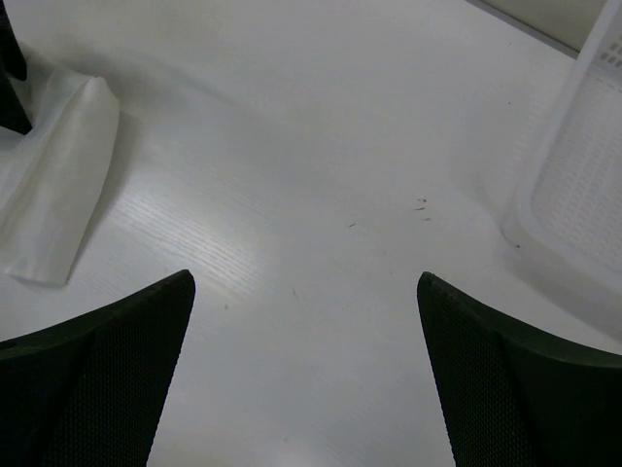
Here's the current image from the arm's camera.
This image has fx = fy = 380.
Prompt: What's the distance from my viewpoint to the spot at pixel [592, 84]?
Response: 488 millimetres.

Prompt: Range to the spot at pixel [401, 220]?
Response: 430 millimetres.

Prompt: I'm trying to figure out how much farther back the spot at pixel [384, 128] is than the spot at pixel [603, 362]. Any idea?
Response: 392 millimetres.

Prompt: Estimate the real-world distance between the spot at pixel [603, 362] and the spot at pixel [529, 124].
Response: 483 millimetres.

Prompt: distance camera the spot at pixel [529, 124]
Response: 469 millimetres.

Prompt: Could you check if the spot at pixel [559, 334] is closer to the camera than 190 millimetres? Write 1 for yes and 0 for no.
Response: 0

